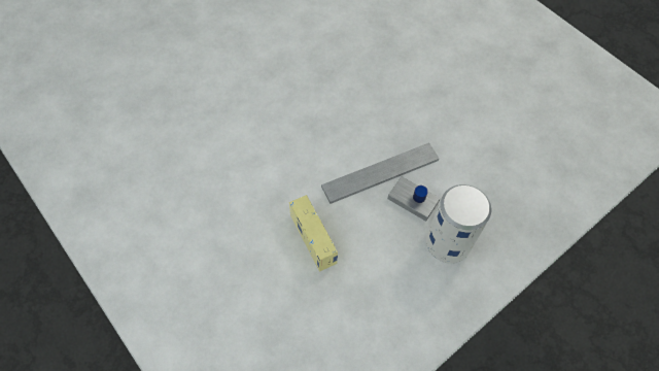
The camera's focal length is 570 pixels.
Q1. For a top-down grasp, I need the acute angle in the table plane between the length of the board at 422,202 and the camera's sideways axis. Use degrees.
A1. about 34 degrees

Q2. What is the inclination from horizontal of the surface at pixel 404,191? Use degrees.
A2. about 0 degrees

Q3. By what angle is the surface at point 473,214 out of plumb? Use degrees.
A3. about 90 degrees

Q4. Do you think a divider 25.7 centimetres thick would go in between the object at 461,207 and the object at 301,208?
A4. no

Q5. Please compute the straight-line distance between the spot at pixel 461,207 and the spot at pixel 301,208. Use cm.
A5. about 22.6 centimetres

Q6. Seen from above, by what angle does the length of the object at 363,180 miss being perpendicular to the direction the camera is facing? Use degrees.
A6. about 25 degrees

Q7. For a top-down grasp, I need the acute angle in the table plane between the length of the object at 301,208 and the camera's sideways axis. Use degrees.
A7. about 63 degrees

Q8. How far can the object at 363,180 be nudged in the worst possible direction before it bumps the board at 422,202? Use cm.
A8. about 0.7 centimetres

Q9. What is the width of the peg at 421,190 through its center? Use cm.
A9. about 2.0 centimetres

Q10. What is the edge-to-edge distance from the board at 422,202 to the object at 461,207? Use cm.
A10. about 1.3 centimetres

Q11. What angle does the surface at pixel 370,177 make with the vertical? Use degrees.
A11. about 90 degrees

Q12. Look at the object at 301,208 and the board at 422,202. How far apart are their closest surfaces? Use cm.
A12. about 11.7 centimetres

